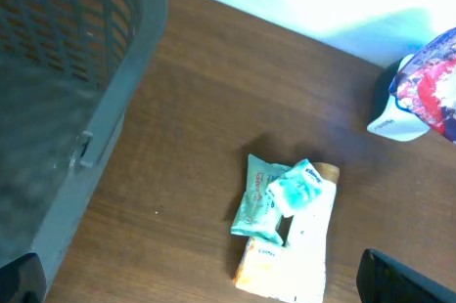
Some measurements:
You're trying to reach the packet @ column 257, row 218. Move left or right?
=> right
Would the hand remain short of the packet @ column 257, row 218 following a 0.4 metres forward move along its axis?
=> nope
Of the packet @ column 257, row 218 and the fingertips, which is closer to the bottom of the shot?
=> the fingertips
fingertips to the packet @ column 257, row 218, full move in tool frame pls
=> 0.079 metres right; 0.210 metres down; 0.304 metres forward
